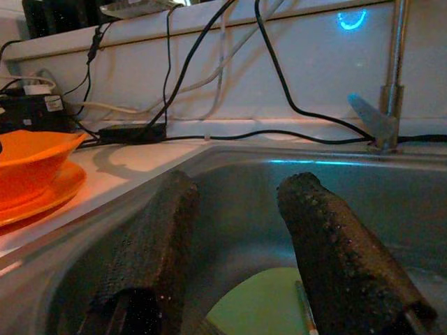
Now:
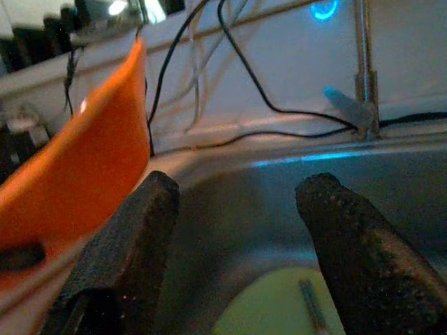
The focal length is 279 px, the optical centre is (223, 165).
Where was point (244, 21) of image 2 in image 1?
[277, 19]
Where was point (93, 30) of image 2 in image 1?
[125, 6]
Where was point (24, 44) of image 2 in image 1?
[51, 10]
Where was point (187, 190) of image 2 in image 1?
[199, 177]
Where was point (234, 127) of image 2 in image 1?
[250, 122]
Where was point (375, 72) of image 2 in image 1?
[402, 86]
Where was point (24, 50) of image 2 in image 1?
[49, 17]
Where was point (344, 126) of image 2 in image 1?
[361, 136]
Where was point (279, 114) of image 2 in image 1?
[298, 115]
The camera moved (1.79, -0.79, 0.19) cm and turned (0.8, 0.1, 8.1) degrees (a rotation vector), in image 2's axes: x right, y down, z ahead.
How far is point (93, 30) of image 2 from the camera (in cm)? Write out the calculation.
In image 1: (125, 6)
Lens distortion: small
With the camera's turn undone = (125, 6) rotated by (-0.8, -0.1, -8.1) degrees = (104, 26)
Disparity in x = 104 - 93 = 11 px
Pixels from centre = 104 - 223 = -119 px
Depth = (focal length * move right - pixels from centre * move ahead) / disparity = (279 * 1.79 - (-119) * 0.19) / 11 = (499.41 - (-22.61)) / 11 = 522.02 / 11 = 47.5 cm
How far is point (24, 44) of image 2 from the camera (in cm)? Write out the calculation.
In image 1: (51, 10)
Lens distortion: small
With the camera's turn undone = (51, 10) rotated by (-0.8, -0.1, -8.1) degrees = (32, 40)
Disparity in x = 32 - 24 = 8 px, too small to triangulate
Estimated depth ≈ 69.5 cm
